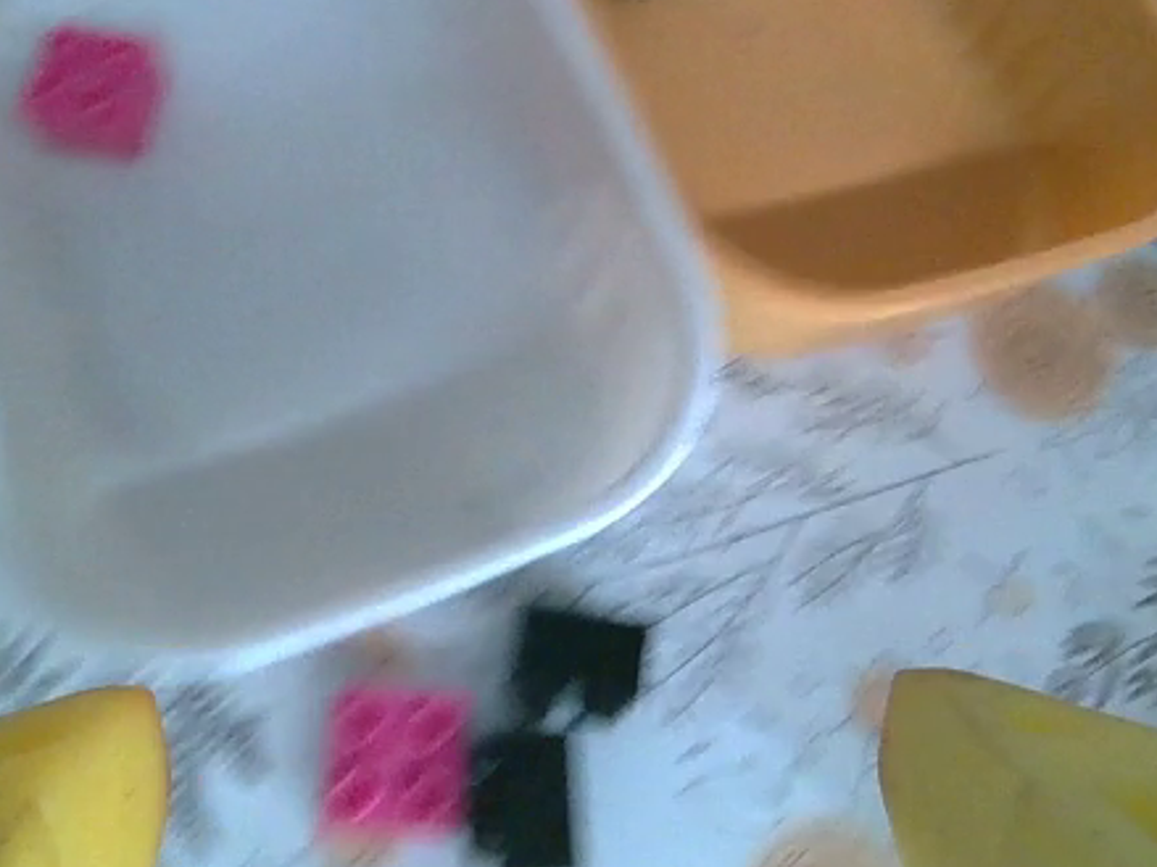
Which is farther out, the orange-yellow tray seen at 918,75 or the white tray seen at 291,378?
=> orange-yellow tray
